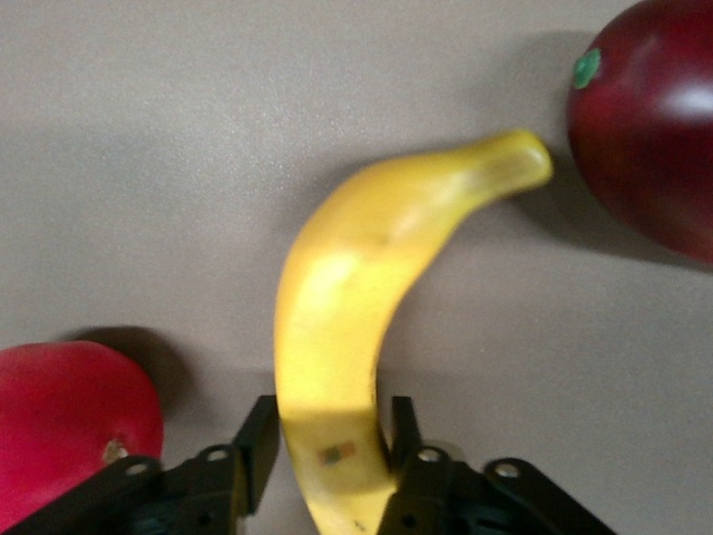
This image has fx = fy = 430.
The spot at <597, 456> appears at a camera distance of 16.4 centimetres.
The vector from the spot at <62, 483> to the spot at <220, 454> has a length of 4.3 centimetres.
In camera coordinates, the spot at <677, 215> has a depth of 10.5 centimetres.
The distance from the camera to the spot at <295, 230> is 15.5 centimetres.
In the real scene, the spot at <597, 456> and the spot at <677, 215> are separated by 10.4 centimetres, point to point.
When the spot at <62, 483> and the spot at <26, 297> are compared by camera distance, the farther is the spot at <26, 297>.
Along the camera's viewing axis, the spot at <673, 221> is 10.7 centimetres out.
Between the spot at <295, 230> and the spot at <26, 297>, the distance is 11.3 centimetres.
